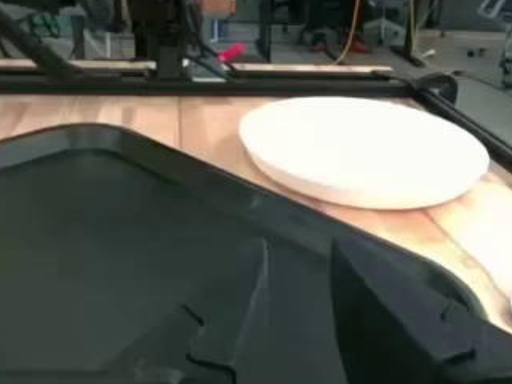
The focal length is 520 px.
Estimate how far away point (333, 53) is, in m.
3.842
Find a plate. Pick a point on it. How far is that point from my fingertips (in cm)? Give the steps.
Where the fingertips would meet: pixel (310, 266), depth: about 10.9 cm
Plate: pixel (367, 154), depth: about 57.5 cm
Forward = object depth - fingertip depth = 57.5 - 10.9 = 46.6 cm
Right of the fingertips: about 10.8 cm
Down from the fingertips: about -4.5 cm
Total distance = sqrt(forward^2 + right^2 + down^2) = sqrt(46.6^2 + 10.8^2 + (-4.5)^2) = 48.0 cm
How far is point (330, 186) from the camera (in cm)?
46.8
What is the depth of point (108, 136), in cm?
55.1
